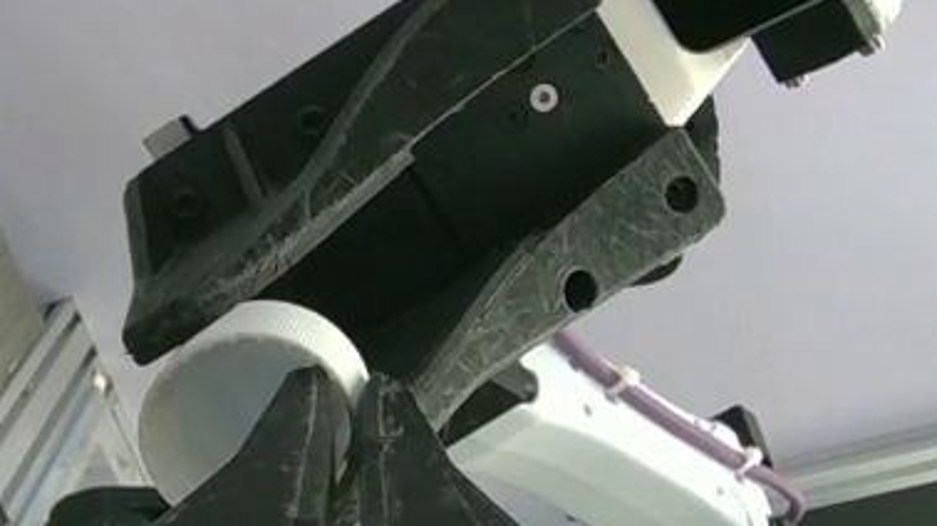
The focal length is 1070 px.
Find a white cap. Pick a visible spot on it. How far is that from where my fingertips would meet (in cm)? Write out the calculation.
Where the fingertips would meet: at (333, 388), depth ≈ 14.9 cm
White cap: at (221, 375), depth ≈ 14.4 cm
Forward = object depth - fingertip depth = 14.4 - 14.9 = -0.5 cm
Right of the fingertips ≈ -1.5 cm
Down from the fingertips ≈ -0.2 cm
Total distance = √(forward² + right² + down²) = √((-0.5)² + (-1.5)² + (-0.2)²) = 1.6 cm
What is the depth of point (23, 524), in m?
0.651
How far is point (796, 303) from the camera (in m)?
0.775
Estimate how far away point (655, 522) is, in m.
0.442
